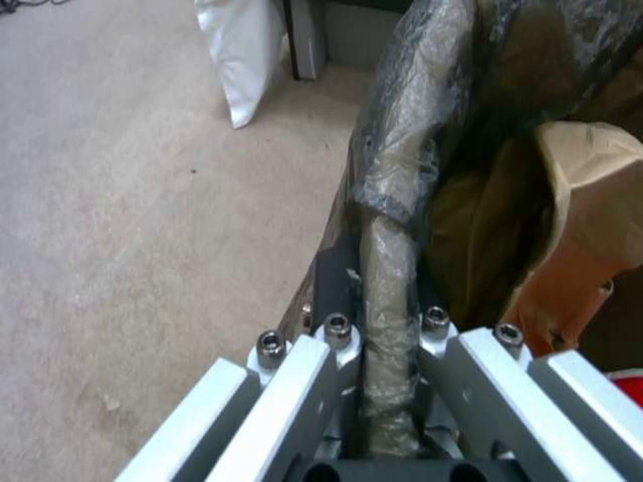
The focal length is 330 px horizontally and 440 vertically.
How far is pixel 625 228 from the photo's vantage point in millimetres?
139

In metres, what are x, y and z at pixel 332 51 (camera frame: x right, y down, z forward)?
(0.036, -0.403, 0.919)

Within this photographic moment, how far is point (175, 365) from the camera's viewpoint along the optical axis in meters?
0.536

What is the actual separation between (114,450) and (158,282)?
22.3 cm

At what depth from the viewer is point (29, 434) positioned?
1.657 ft

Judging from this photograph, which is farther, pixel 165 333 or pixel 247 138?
pixel 247 138

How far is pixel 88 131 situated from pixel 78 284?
1.394 ft

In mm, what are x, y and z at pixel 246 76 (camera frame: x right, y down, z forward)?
(-176, -299, 785)

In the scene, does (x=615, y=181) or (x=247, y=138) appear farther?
(x=247, y=138)

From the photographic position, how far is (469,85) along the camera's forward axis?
0.123m

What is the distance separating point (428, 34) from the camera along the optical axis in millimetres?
115

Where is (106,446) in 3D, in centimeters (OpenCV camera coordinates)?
(-31.9, 22.9, 48.6)

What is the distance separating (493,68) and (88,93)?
1206mm

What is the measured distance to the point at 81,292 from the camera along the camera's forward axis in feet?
2.055

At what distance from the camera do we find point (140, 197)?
740 millimetres

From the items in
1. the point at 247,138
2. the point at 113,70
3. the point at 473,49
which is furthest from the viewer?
the point at 113,70

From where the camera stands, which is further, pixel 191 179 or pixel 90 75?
pixel 90 75

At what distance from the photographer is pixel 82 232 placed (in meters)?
0.706

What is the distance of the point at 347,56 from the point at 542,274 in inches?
33.71

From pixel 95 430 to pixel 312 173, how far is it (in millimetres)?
514

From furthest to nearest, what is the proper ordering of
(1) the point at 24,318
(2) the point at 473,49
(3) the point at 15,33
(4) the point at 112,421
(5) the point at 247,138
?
(3) the point at 15,33 > (5) the point at 247,138 > (1) the point at 24,318 > (4) the point at 112,421 > (2) the point at 473,49

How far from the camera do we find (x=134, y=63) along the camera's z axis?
1067 mm

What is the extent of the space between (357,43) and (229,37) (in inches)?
13.37
